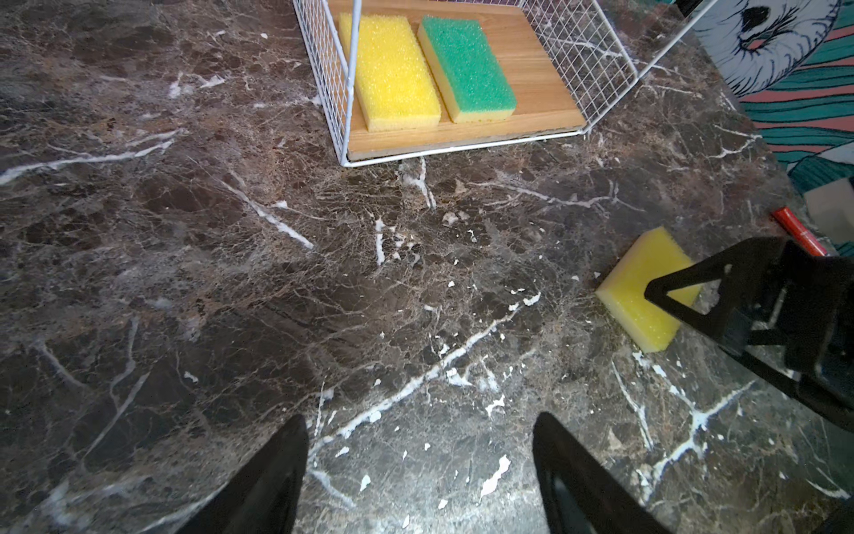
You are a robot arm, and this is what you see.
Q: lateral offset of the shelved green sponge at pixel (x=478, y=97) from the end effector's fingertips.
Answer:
65 millimeters to the right
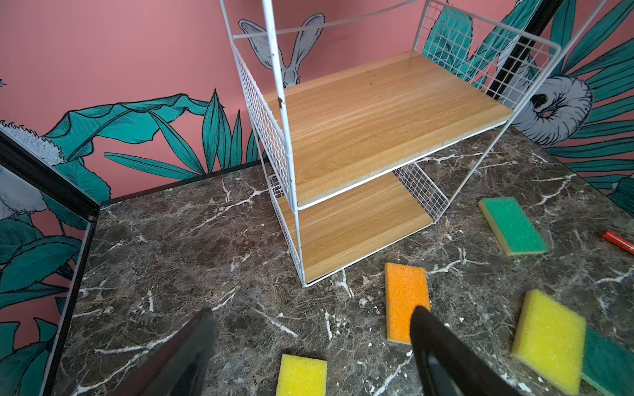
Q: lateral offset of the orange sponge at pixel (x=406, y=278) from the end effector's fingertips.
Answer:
174 millimeters to the right
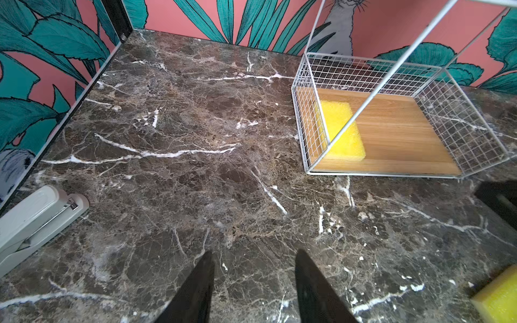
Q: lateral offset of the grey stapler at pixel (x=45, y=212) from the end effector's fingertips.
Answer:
228 millimeters to the left
